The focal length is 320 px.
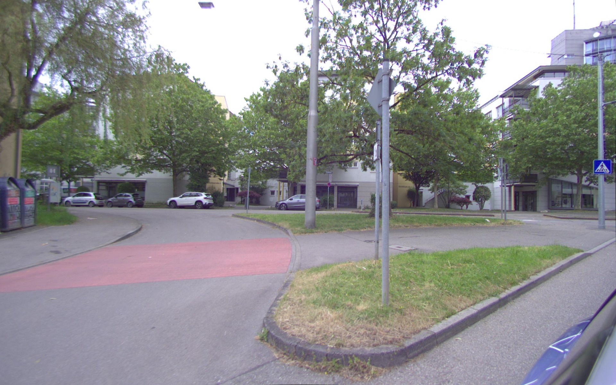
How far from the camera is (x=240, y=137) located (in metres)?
31.5

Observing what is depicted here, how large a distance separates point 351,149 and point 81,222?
12.2 meters

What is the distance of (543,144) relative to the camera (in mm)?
28864

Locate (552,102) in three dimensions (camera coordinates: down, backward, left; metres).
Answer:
(-7.96, -30.42, -23.75)

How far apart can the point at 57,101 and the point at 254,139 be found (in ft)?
51.6

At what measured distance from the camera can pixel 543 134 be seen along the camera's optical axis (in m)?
28.4

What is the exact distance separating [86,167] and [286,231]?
124 feet

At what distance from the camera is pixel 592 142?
27.2m

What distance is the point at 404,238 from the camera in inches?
375

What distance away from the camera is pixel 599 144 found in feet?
89.5

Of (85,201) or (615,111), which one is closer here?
(615,111)

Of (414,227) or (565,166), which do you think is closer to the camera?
(414,227)

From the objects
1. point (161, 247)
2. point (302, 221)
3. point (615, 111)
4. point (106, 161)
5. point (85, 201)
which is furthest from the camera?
point (106, 161)

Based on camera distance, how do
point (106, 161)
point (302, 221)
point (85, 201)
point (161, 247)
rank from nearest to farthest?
1. point (161, 247)
2. point (302, 221)
3. point (85, 201)
4. point (106, 161)

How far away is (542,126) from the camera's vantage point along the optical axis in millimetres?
29021

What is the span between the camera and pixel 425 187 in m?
46.1

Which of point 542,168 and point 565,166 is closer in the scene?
point 565,166

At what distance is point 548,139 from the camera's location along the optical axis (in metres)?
33.1

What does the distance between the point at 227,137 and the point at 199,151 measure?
456 centimetres

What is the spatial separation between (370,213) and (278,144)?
15358 millimetres

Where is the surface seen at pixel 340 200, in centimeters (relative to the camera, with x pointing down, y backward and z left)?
(140, -3869, -445)

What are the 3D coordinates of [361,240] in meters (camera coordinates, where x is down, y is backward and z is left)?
(1.46, -9.42, -1.69)

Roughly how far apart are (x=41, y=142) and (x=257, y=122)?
22759 millimetres
